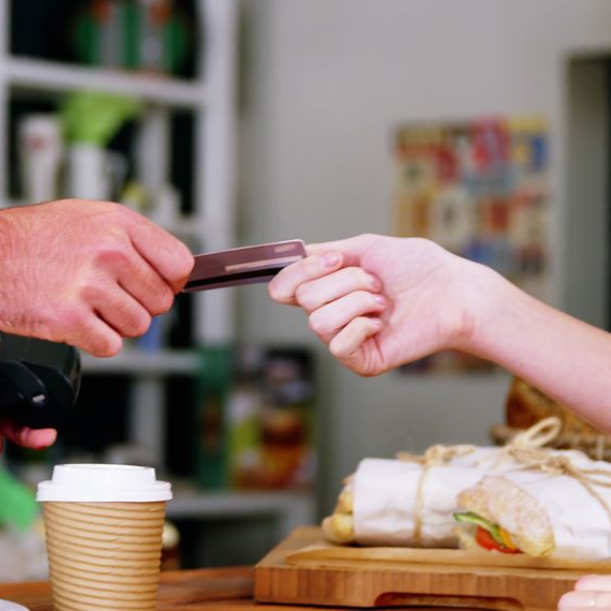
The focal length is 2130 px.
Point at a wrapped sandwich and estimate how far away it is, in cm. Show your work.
Pixel: (419, 493)
Endpoints: (325, 533), (559, 426)
Size in pixels = √((559 - 325)² + (533 - 426)²) = 257 px
Real size ≈ 18.8 cm
Distance from the camera = focal length · real size / size in pixels = 2130 · 18.8 / 257 = 155.8 cm
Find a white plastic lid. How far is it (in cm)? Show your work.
Pixel: (103, 483)
Endpoints: (39, 483), (169, 485)
Size in pixels = √((169 - 39)² + (485 - 483)²) = 130 px
Real size ≈ 8.1 cm
Distance from the camera = focal length · real size / size in pixels = 2130 · 8.1 / 130 = 132.7 cm
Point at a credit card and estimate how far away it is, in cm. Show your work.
Pixel: (242, 265)
Endpoints: (182, 288), (306, 249)
Size in pixels = √((306 - 182)² + (288 - 249)²) = 130 px
Real size ≈ 8.5 cm
Distance from the camera = focal length · real size / size in pixels = 2130 · 8.5 / 130 = 139.3 cm
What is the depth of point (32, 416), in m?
1.408
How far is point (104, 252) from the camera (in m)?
1.294
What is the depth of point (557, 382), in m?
1.501
